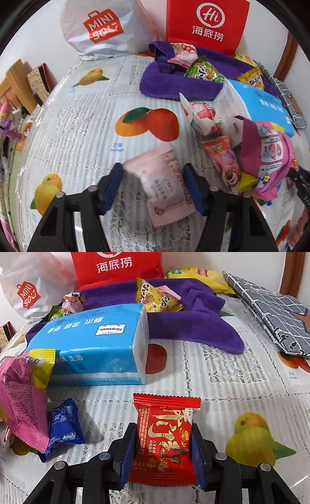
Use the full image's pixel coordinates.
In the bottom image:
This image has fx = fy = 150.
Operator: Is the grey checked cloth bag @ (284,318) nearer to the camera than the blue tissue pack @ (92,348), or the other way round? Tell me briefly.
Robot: That's the blue tissue pack.
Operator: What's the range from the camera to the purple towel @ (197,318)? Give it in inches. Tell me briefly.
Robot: Depth: 7.0in.
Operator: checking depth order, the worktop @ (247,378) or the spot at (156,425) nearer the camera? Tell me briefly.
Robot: The spot at (156,425) is the nearer one.
